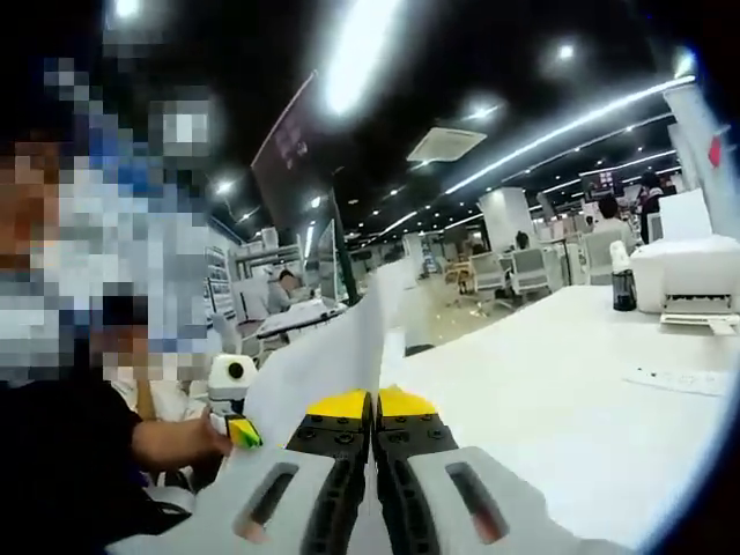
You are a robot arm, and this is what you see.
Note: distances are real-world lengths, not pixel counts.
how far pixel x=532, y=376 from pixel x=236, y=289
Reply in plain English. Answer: The direct distance between pixel x=532, y=376 and pixel x=236, y=289 works out to 4.73 meters.
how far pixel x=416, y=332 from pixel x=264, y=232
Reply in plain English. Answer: The direct distance between pixel x=416, y=332 and pixel x=264, y=232 works out to 3.89 meters.
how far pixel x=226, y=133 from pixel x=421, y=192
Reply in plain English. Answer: The direct distance between pixel x=226, y=133 and pixel x=421, y=192 works out to 3.82 meters.
